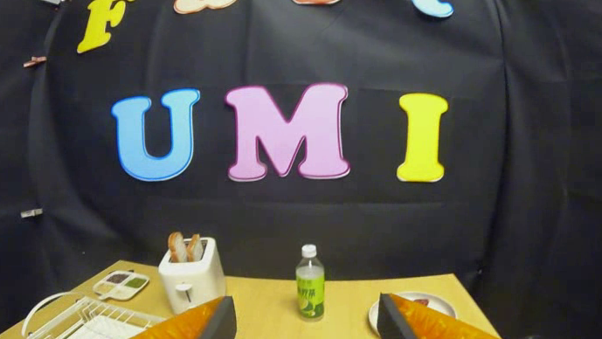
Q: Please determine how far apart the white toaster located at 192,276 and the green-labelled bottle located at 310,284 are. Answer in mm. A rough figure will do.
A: Roughly 249 millimeters.
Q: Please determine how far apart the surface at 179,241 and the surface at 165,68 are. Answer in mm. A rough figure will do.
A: Roughly 604 millimeters.
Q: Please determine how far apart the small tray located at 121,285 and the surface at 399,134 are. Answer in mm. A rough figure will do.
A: Roughly 961 millimeters.
